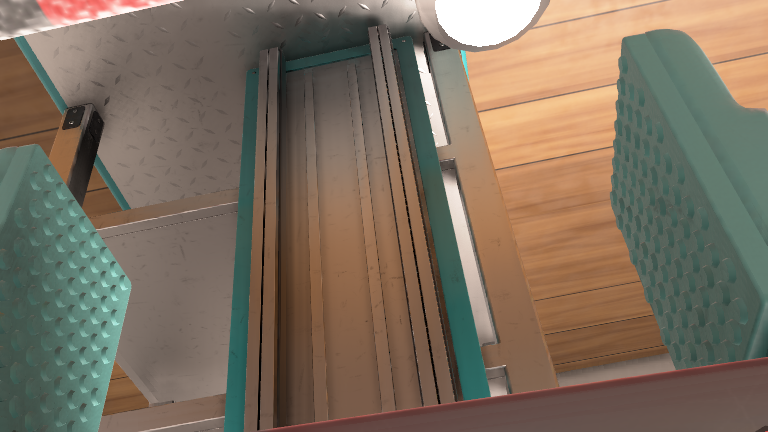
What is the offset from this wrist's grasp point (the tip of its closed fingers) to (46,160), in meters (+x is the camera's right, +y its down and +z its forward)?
(-0.049, -0.002, -0.008)

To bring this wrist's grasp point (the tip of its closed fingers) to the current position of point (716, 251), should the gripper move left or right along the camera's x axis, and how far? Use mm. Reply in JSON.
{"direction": "right", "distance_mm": 47}

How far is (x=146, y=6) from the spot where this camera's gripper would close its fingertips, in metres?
0.18

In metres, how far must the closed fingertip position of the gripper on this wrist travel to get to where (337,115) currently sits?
0.75

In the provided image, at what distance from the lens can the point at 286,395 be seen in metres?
0.62

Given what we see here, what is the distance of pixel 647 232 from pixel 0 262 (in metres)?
0.10

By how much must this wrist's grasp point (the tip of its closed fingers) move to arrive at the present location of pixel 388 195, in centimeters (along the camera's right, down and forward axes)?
(1.2, -1.4, 63.0)

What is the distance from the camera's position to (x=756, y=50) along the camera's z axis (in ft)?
3.96

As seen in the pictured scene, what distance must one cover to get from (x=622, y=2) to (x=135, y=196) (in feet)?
2.61

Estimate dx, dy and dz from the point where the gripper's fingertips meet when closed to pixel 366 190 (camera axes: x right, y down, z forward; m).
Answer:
(-0.011, -0.019, 0.638)

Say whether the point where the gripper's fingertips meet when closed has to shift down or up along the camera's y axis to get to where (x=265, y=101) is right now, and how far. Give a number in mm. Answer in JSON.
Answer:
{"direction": "up", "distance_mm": 126}

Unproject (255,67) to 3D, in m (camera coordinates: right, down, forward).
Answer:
(-0.170, -0.196, 0.975)

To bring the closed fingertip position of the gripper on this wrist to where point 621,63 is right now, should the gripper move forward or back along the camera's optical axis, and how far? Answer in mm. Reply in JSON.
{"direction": "back", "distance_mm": 17}

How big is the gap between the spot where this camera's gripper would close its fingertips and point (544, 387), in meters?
0.49

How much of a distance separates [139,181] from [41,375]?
1.04m

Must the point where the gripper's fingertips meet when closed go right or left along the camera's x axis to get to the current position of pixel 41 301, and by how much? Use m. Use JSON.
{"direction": "left", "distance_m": 0.046}

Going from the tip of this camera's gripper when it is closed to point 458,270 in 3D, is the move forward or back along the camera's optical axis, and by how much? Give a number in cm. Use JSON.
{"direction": "forward", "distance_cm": 54.3}

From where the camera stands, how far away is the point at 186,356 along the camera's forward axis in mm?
993

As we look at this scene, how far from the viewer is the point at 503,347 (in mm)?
616

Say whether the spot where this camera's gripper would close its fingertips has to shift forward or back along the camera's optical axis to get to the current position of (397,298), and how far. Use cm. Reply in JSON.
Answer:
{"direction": "forward", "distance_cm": 53.8}
